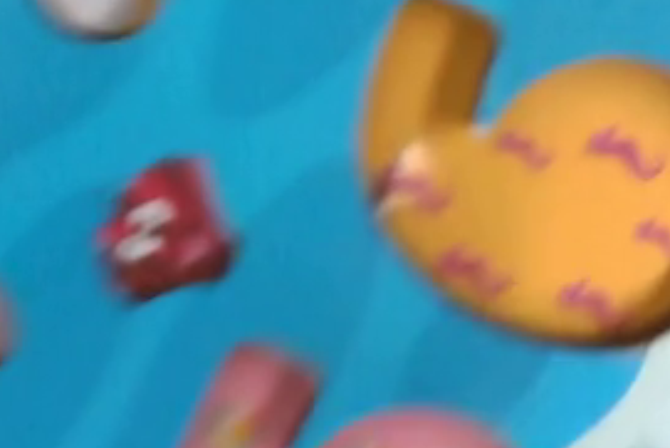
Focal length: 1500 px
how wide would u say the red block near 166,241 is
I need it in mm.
The real-world width of the red block near 166,241 is close to 12 mm.

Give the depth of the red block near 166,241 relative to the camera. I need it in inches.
The distance from the camera to the red block near 166,241 is 5.9 in.

